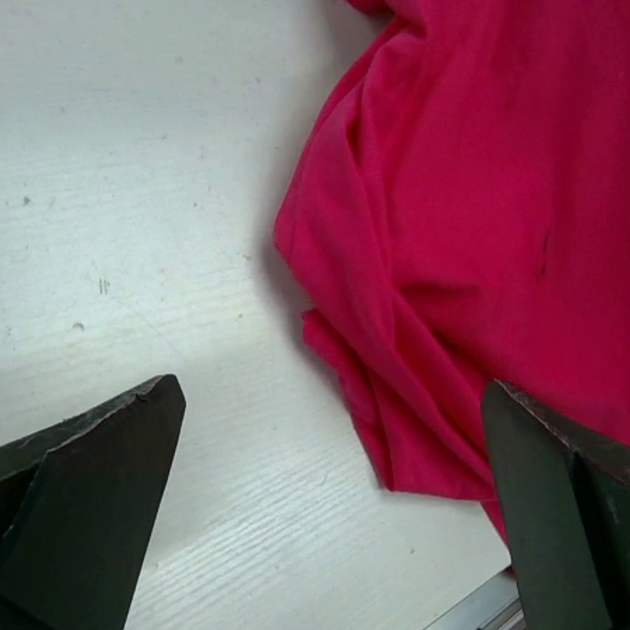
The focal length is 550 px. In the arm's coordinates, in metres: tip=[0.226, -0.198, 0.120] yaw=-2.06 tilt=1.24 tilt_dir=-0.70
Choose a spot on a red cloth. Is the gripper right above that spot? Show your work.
Red cloth: at (548, 196)
Spot straight below the gripper: (215, 428)
Gap right in the image ~ 0.163 m
Gap up in the image ~ 0.133 m
Image right, in the arm's axes = (cos(yaw), sin(yaw)) = (cos(-2.06), sin(-2.06)) = (-0.470, -0.883)
Image up, in the arm's axes = (-sin(yaw), cos(yaw)) = (0.883, -0.470)
Move = gap right * image right + gap up * image up = 0.163 * (-0.470, -0.883) + 0.133 * (0.883, -0.470) = (0.041, -0.206) m
Target = tip + move = (0.226, -0.198) + (0.041, -0.206) = (0.267, -0.404) m
Length of the move = sqrt(0.041**2 + (-0.206)**2) = 0.210 m
Lined up (within 0.02 m)? 0.210 >= 0.02, so no
